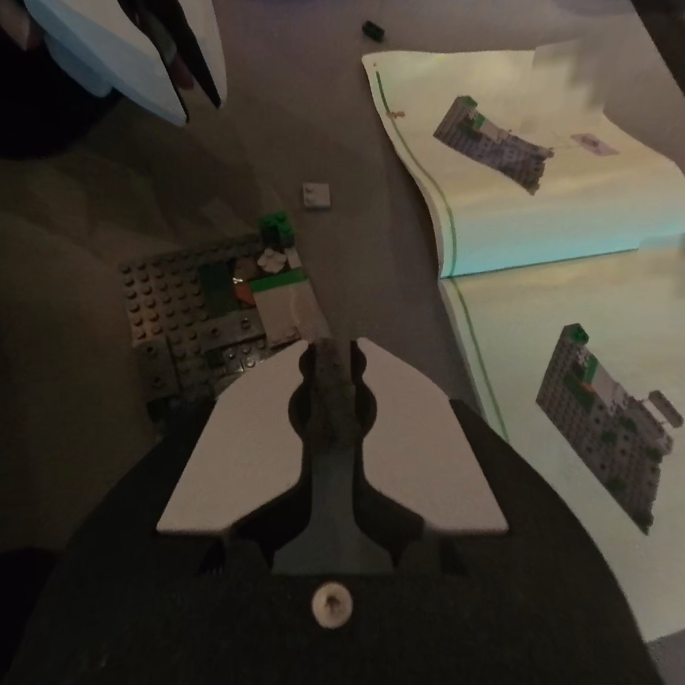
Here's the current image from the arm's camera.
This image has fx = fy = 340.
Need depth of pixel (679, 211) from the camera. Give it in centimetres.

23.0 centimetres.

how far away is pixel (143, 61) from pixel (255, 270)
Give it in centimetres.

They're about 9.3 centimetres apart.

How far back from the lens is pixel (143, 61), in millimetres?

Approximately 133 millimetres.

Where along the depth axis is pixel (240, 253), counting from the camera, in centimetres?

It's roughly 19.8 centimetres from the lens.

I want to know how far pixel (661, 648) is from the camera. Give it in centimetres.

Pixel (661, 648) sits about 15.3 centimetres away.

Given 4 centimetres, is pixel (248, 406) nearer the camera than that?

No.

